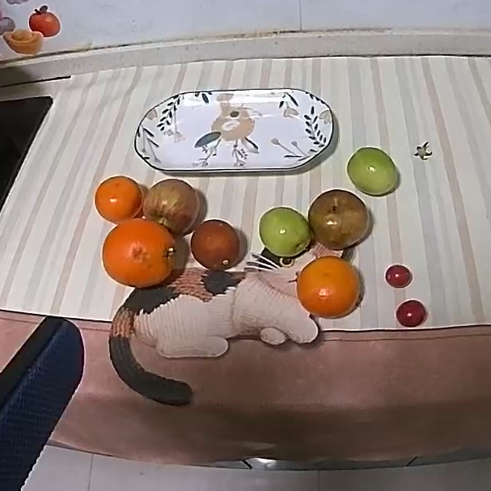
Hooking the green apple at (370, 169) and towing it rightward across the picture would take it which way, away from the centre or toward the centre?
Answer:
Away from the centre
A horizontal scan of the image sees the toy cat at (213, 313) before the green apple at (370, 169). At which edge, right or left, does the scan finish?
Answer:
Right
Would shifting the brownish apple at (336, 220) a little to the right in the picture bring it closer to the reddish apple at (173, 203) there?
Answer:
No
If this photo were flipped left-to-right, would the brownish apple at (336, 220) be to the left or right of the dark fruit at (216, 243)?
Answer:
Left
